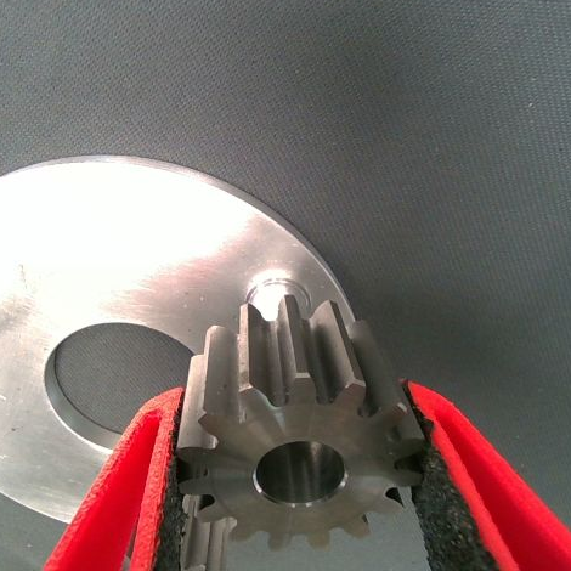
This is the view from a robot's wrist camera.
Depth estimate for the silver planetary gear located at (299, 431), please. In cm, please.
~7.5cm.
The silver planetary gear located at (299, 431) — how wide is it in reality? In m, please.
~0.040m.
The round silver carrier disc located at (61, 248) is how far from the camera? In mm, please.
~117mm.
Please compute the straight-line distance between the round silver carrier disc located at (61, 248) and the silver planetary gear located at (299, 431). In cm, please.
~7.7cm.
